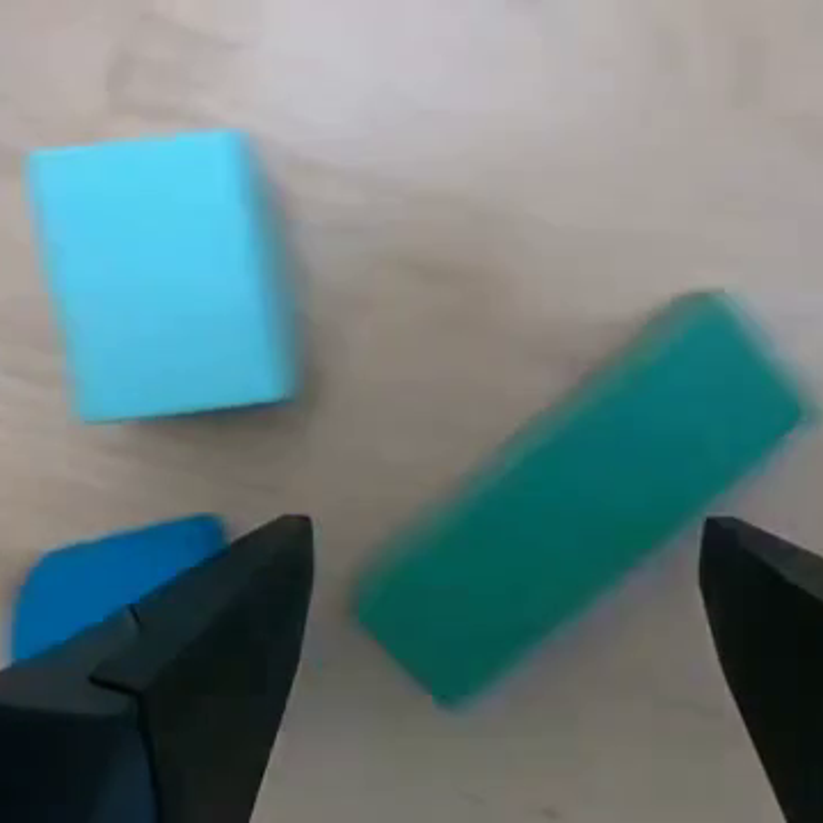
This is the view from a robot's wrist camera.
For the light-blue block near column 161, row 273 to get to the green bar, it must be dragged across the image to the right.
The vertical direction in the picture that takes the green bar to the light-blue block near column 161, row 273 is up.
